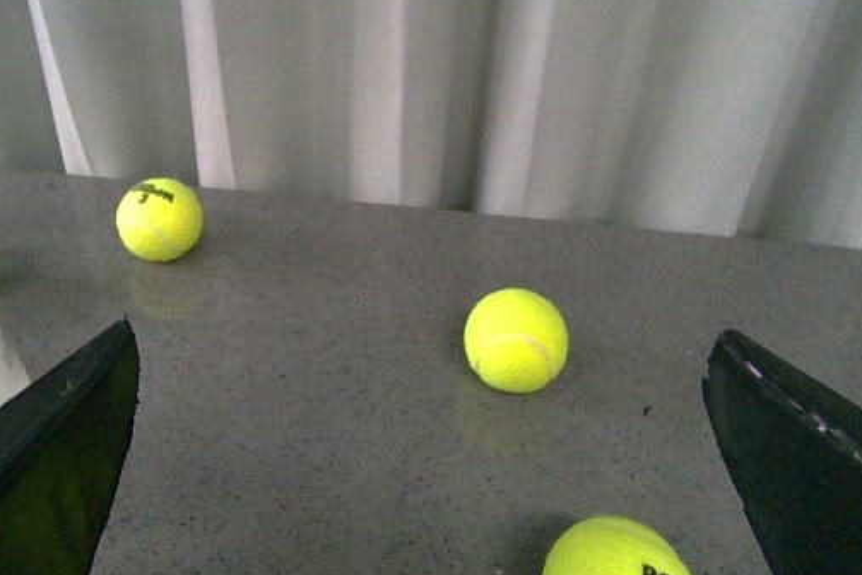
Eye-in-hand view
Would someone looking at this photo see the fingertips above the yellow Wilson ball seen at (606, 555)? Yes.
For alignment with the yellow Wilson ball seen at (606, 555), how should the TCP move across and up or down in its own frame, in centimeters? Go 10.3 centimeters right and 21.8 centimeters down.
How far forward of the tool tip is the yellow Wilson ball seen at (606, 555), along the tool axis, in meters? Still 0.102 meters.
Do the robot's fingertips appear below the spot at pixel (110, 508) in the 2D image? No.
